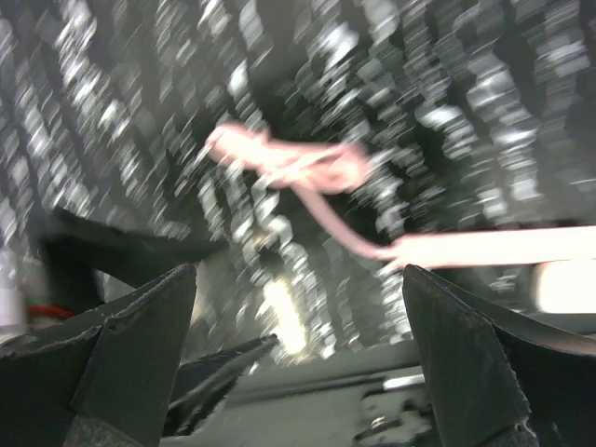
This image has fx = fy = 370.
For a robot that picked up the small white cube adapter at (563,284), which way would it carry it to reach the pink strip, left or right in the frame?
left
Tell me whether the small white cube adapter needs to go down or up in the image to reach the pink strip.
up
